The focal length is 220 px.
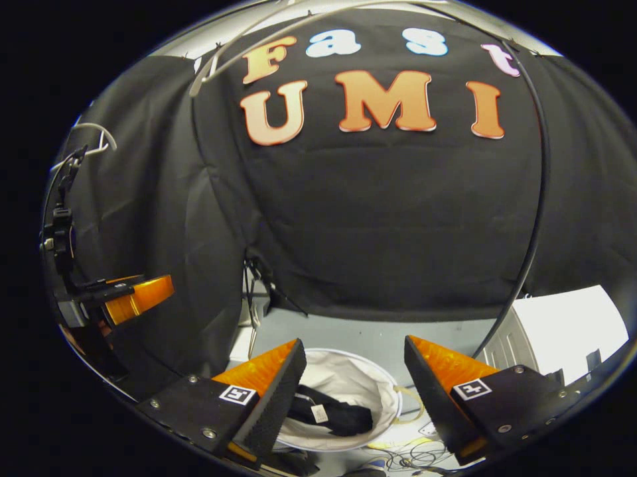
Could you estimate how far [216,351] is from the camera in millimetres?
898

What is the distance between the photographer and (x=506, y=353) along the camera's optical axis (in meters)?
0.317

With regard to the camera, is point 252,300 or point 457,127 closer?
point 457,127

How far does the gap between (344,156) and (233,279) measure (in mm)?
846

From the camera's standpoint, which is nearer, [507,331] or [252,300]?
[507,331]

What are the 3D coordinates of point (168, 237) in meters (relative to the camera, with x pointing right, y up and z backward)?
(-0.723, 0.011, -0.826)

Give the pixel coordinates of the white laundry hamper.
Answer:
[381, 391]

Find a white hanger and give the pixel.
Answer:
(103, 140)

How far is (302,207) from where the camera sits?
0.928 meters

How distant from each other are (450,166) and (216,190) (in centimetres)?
106.4

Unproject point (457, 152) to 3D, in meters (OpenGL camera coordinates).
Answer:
(0.515, 0.383, -0.620)

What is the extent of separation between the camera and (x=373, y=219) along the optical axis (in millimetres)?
836

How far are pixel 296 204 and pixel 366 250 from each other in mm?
383

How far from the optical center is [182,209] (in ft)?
2.876

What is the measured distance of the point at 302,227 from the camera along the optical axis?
964 mm

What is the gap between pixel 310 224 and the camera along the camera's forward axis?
94.4 cm

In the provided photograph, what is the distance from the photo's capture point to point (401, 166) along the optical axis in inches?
28.44

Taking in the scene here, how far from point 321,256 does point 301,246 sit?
10.8 centimetres

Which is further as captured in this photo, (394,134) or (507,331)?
(394,134)
